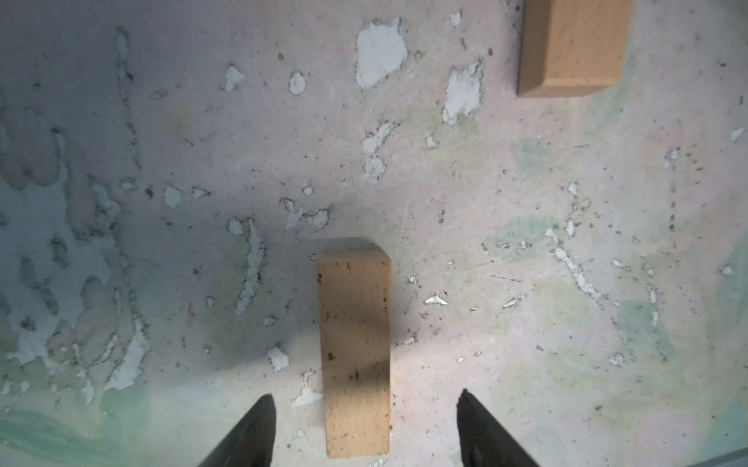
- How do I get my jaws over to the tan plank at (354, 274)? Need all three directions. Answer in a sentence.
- Along the gripper's own axes, the tan plank at (354, 274) is offset from the fingertips by 0.5 cm to the left, 3.4 cm up and 2.3 cm forward.
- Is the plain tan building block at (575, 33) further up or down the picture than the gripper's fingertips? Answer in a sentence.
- In the picture, the plain tan building block at (575, 33) appears further up.
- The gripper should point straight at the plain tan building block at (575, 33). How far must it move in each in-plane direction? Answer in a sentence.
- The gripper is lined up with the plain tan building block at (575, 33) once it moves 7.0 cm to the right and 10.8 cm up.
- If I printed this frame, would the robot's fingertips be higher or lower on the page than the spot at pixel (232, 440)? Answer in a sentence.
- In the frame, the robot's fingertips appear higher than the spot at pixel (232, 440).
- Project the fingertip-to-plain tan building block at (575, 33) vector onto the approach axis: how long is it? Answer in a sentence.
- Ignoring sideways offset, the plain tan building block at (575, 33) is ahead of the fingertips along the gripper's axis by 4.6 cm.
